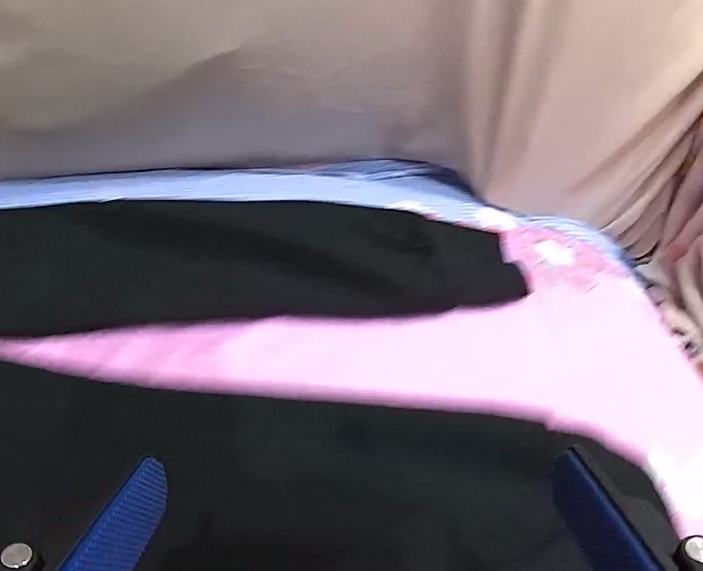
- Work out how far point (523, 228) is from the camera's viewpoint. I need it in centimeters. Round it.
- 46 cm
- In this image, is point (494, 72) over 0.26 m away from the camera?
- yes
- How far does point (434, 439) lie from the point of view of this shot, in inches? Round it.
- 9 in
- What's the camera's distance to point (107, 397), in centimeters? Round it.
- 21 cm
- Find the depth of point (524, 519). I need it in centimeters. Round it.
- 19 cm
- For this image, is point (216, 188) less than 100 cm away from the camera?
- yes
